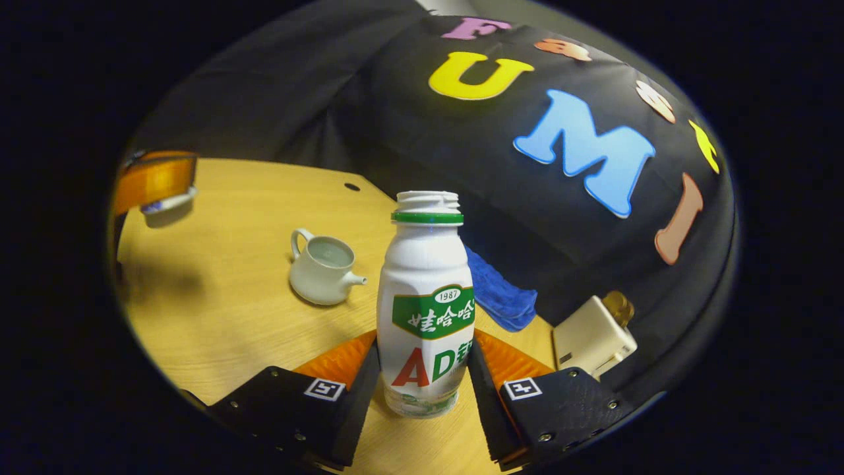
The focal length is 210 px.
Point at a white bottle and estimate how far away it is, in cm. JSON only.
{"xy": [426, 292], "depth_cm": 9.2}
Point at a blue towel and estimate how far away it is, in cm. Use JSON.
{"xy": [505, 301], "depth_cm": 42.2}
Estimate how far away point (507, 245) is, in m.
0.532
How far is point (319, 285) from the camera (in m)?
0.200
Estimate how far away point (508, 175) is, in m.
0.494
